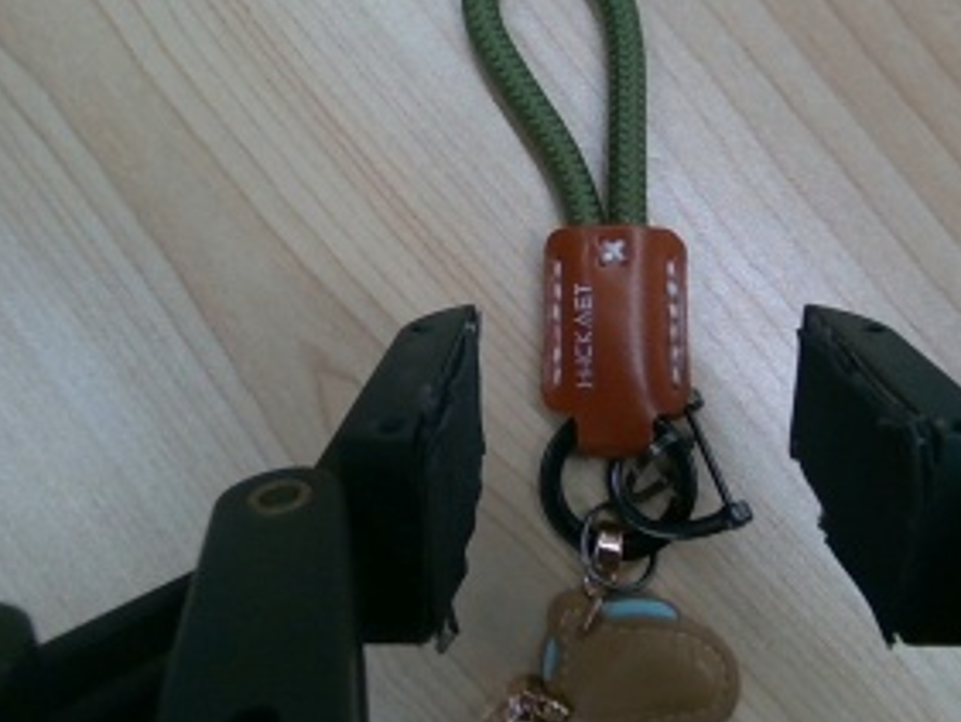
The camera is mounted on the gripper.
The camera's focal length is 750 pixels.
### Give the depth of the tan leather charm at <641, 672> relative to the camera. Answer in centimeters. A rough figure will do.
From the lens, the tan leather charm at <641, 672> is about 13 cm away.

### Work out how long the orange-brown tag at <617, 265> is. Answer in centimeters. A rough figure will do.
The longest visible dimension of the orange-brown tag at <617, 265> is 4 cm.

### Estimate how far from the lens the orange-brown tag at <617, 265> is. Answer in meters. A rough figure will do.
Measured from the camera, the orange-brown tag at <617, 265> is 0.13 m away.

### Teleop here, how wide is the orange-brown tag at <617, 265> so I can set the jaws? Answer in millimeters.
The true width of the orange-brown tag at <617, 265> is 24 mm.

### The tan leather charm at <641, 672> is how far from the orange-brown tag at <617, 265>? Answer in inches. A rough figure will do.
The distance separating the orange-brown tag at <617, 265> and the tan leather charm at <641, 672> is roughly 3 in.

